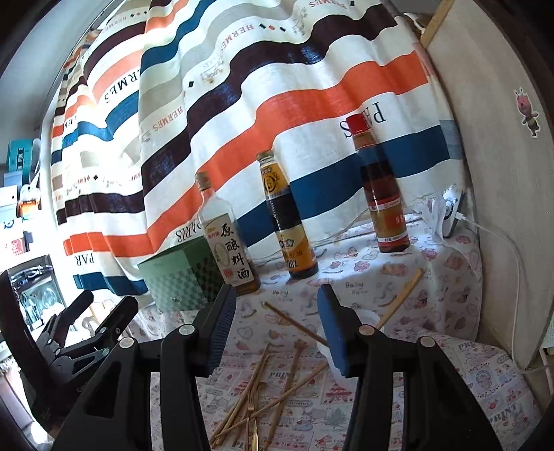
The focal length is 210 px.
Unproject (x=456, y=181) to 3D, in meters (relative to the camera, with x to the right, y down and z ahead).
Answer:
(0.324, -0.094, 0.274)

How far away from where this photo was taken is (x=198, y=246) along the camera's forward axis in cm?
41.6

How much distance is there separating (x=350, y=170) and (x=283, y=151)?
0.410ft

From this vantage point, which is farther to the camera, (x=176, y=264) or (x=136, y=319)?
(x=136, y=319)

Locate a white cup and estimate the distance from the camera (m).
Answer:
(369, 317), 0.283 m

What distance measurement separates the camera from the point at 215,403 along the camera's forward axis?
0.936 ft

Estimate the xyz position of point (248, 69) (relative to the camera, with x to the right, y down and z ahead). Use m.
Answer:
(-0.050, -0.284, 0.286)

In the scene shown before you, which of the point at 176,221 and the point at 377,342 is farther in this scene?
the point at 176,221

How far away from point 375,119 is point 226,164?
29.2cm

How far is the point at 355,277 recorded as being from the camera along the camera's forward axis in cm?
33.2

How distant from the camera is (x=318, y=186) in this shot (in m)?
0.320

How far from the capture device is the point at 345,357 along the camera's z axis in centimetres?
6.6

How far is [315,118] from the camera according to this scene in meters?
0.315

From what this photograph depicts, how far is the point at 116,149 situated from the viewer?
488mm

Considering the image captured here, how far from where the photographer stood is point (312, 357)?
362mm

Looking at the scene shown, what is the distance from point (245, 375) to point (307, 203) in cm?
35.2

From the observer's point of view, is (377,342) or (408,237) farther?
(408,237)

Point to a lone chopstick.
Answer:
(402, 298)

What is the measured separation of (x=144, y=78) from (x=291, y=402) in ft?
2.424
